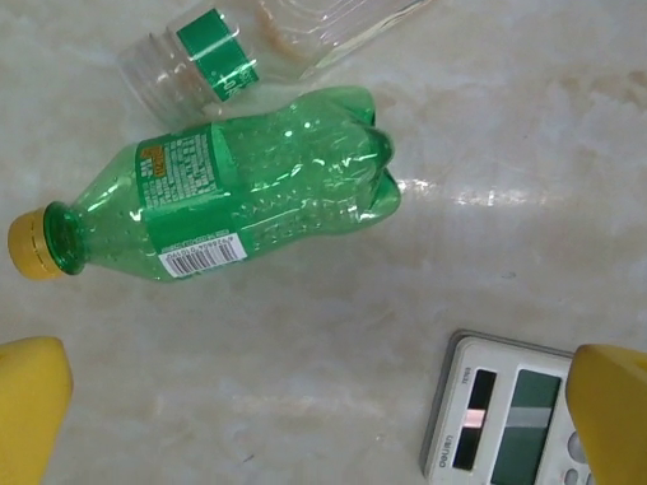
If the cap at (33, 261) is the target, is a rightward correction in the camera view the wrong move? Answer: yes
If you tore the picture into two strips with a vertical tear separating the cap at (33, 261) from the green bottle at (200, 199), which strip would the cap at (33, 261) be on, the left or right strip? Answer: left
